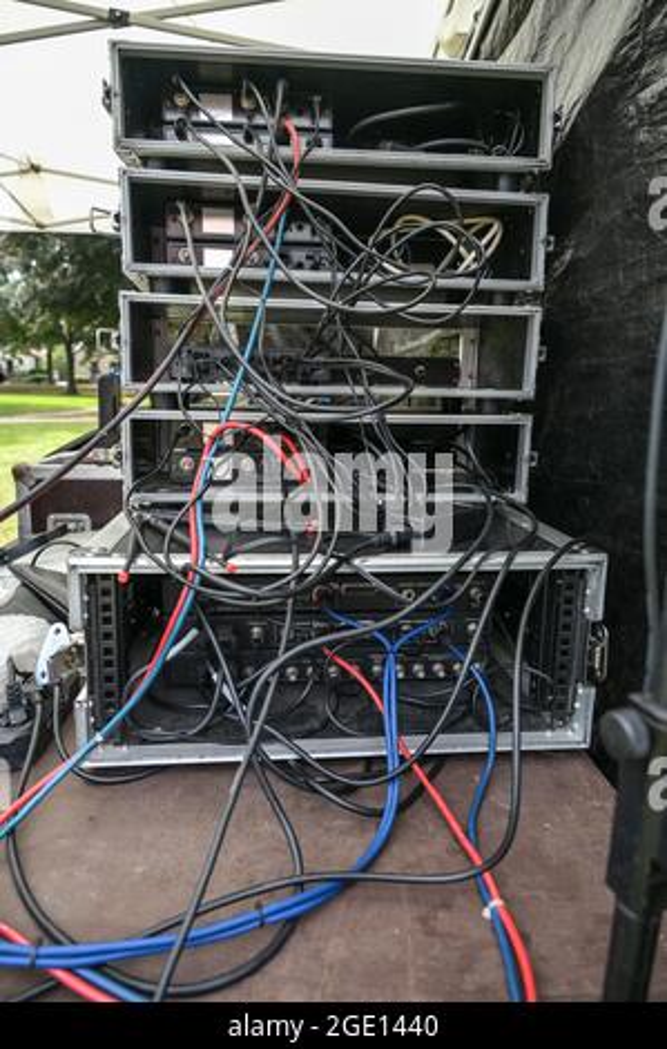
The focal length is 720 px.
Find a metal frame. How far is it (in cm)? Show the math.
Pixel: (378, 565)
Endpoints: (83, 690), (601, 619)
Apparent size = √((601 − 83)² + (690 − 619)²) = 523 px
True size ≈ 51.7 cm
Distance from the camera = focal length × true size ÷ apparent size = 720 × 51.7 ÷ 523 = 71.2 cm
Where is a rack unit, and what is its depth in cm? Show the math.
Pixel: (311, 358)
Endpoints: (324, 56), (344, 753)
Apparent size = √((344 − 324)² + (753 − 56)²) = 697 px
True size ≈ 79.8 cm
Distance from the camera = focal length × true size ÷ apparent size = 720 × 79.8 ÷ 697 = 82.4 cm
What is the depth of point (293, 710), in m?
0.78
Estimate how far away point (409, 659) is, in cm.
79.1
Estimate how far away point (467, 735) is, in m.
0.74
